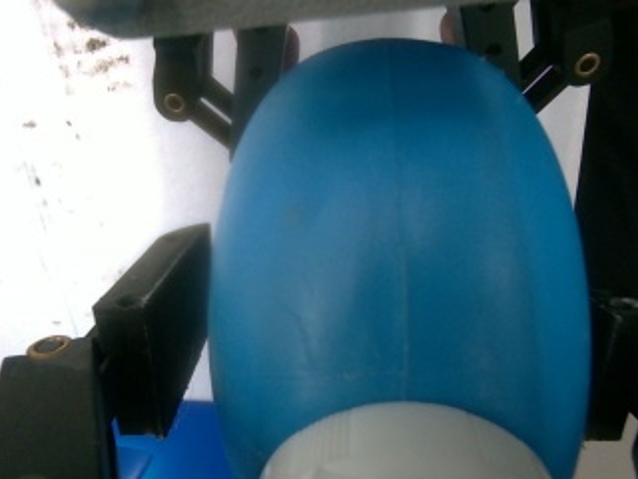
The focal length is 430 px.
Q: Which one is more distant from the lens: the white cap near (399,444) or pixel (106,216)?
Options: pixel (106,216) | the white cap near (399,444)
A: pixel (106,216)
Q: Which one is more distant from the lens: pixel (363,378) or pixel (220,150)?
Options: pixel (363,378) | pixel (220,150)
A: pixel (220,150)
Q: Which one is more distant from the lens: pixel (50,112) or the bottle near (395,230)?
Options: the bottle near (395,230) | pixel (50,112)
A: pixel (50,112)
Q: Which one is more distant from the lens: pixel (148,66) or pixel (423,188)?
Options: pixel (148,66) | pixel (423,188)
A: pixel (148,66)
